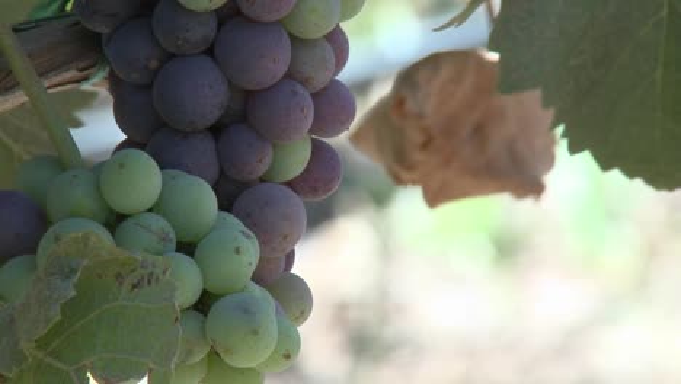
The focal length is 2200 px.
Operator: How far does the withered leaf @ (459, 131) lie from the point of view of this shot? Reply in plain English.
Robot: Close to 22.6 inches.
Operator: please estimate depth for the unripe green grape @ (242, 329)
Reply in plain English.
Robot: Roughly 14.4 inches from the viewpoint.
Operator: Distance of the ripening grape @ (191, 93) from the lens? Reply in plain English.
Robot: Maybe 15.5 inches.
